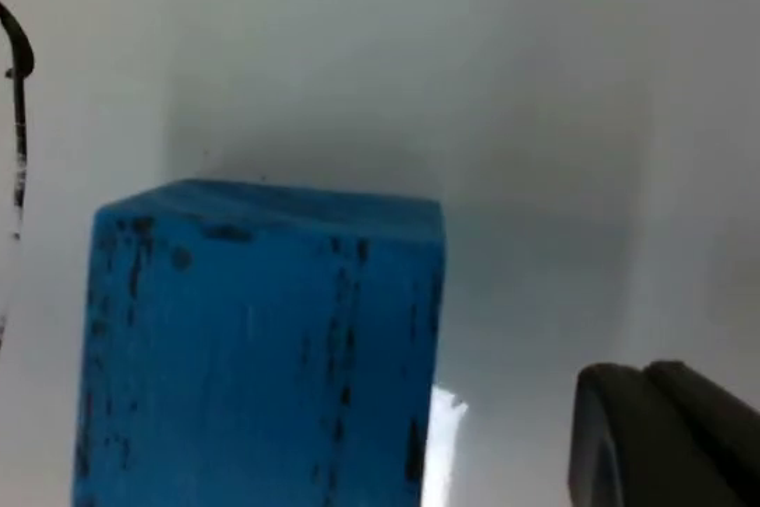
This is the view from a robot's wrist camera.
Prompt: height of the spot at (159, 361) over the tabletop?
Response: About 5.1 cm

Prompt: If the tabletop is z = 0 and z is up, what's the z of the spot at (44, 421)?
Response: About 0.0 cm

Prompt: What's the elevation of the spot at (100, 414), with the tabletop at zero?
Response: About 5.1 cm

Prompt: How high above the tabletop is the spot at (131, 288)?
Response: About 5.1 cm

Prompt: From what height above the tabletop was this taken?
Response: About 16.6 cm

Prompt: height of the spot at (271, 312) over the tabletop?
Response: About 5.1 cm

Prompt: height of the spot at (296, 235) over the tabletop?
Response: About 5.1 cm

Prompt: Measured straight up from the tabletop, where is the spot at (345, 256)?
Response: About 5.1 cm

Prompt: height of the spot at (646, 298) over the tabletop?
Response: About 0.0 cm

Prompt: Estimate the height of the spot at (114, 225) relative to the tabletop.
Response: About 5.1 cm

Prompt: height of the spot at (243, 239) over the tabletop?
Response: About 5.1 cm

